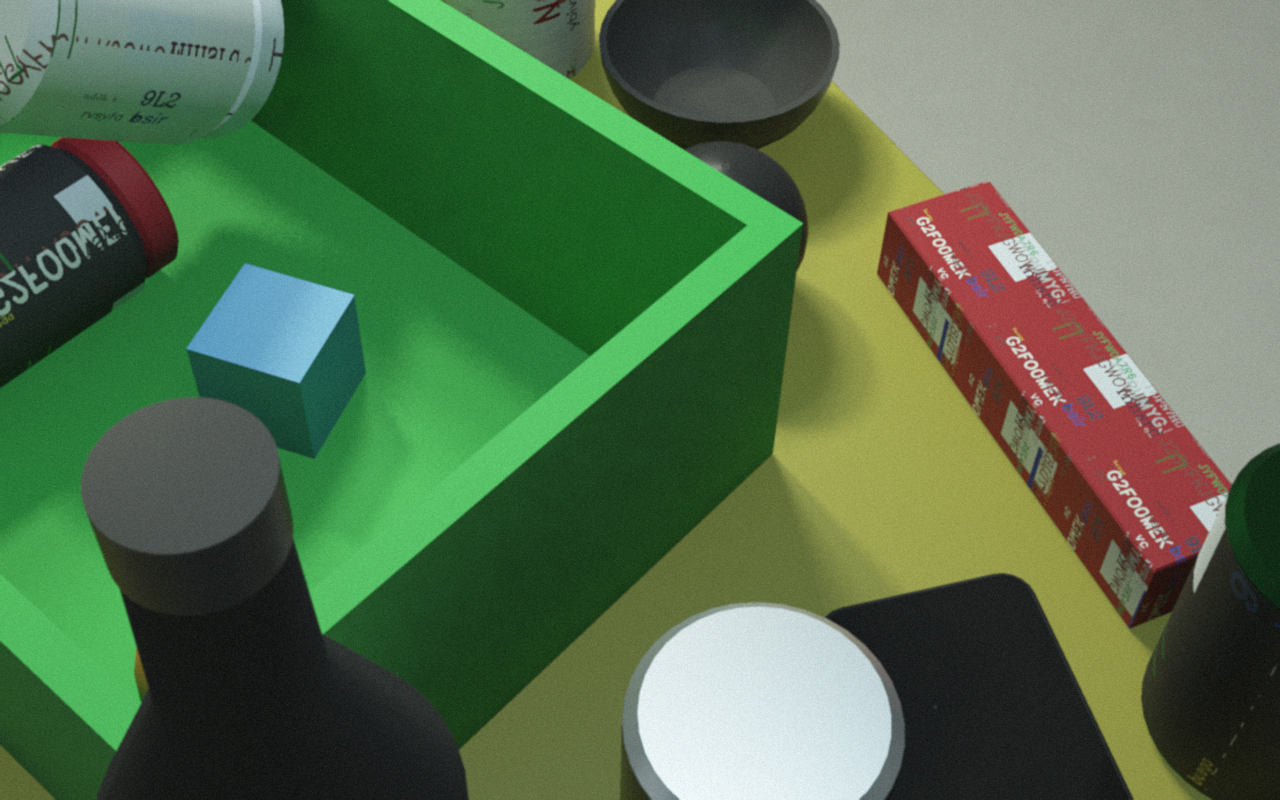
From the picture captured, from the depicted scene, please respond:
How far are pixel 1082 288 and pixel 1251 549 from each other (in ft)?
4.02

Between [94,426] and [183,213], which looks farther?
[183,213]

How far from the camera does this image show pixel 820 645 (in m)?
0.48

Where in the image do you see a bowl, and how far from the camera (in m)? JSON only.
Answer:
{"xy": [719, 66], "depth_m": 0.787}

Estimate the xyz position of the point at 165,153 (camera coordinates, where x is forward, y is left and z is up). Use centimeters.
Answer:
(74.7, 19.8, 10.3)

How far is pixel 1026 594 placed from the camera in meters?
0.61

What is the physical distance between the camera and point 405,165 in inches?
27.26

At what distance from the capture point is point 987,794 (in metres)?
0.56

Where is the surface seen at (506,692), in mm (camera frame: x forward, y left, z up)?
(585, 44, -95)

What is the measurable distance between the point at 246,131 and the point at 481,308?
143mm

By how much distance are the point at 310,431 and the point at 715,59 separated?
0.27 metres

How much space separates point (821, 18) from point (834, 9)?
1227 millimetres

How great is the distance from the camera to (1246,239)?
173.9 cm

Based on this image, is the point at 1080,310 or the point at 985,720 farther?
the point at 1080,310

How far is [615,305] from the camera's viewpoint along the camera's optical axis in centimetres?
64.8

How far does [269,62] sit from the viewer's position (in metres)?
0.66

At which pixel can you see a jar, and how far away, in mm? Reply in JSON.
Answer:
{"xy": [73, 243], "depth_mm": 640}

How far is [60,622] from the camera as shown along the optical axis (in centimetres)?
60.4

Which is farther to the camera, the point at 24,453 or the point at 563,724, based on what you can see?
the point at 24,453
